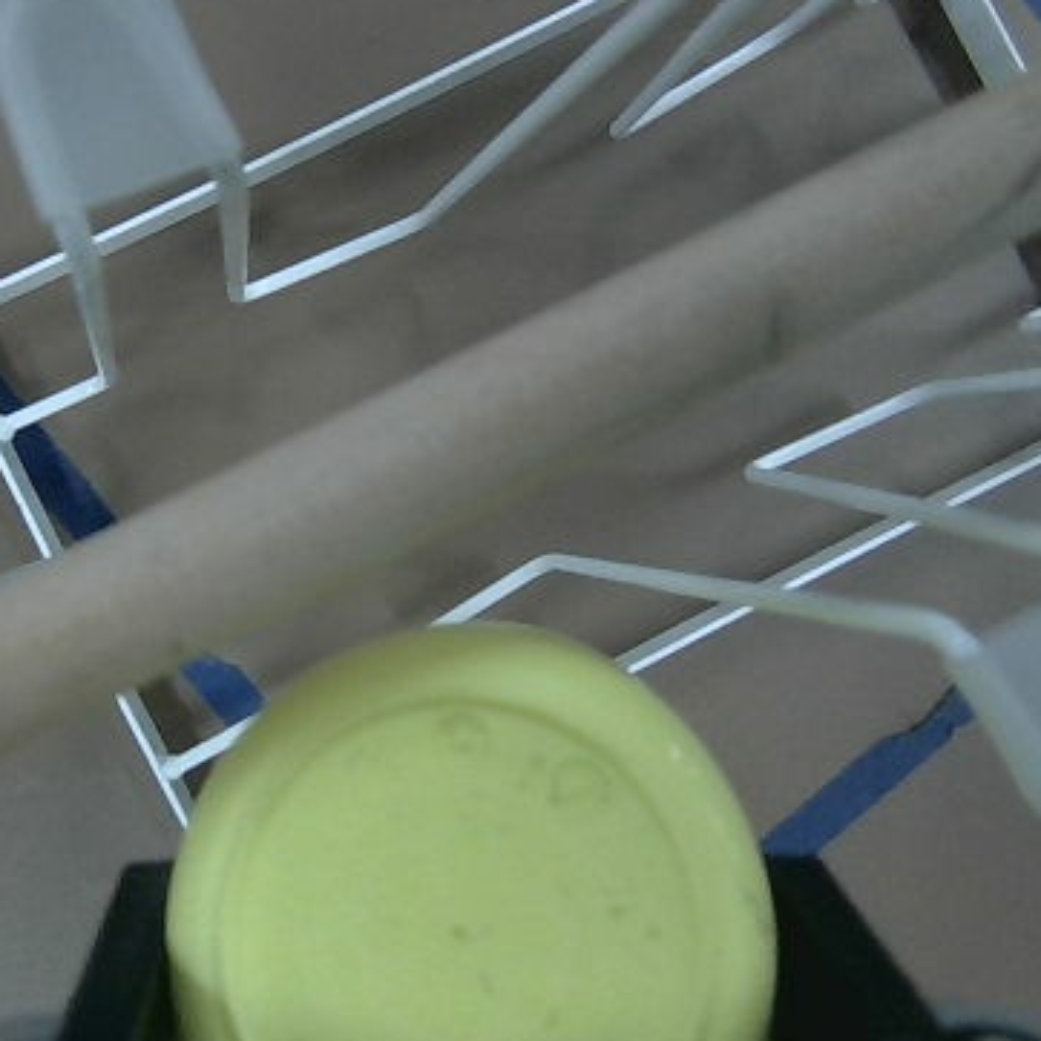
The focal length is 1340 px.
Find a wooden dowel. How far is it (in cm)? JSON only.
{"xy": [593, 340], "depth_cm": 11.1}
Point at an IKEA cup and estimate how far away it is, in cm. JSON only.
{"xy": [470, 887], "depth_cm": 13.1}
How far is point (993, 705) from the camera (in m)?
0.14
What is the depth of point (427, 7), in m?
0.28
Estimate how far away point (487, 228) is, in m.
0.28
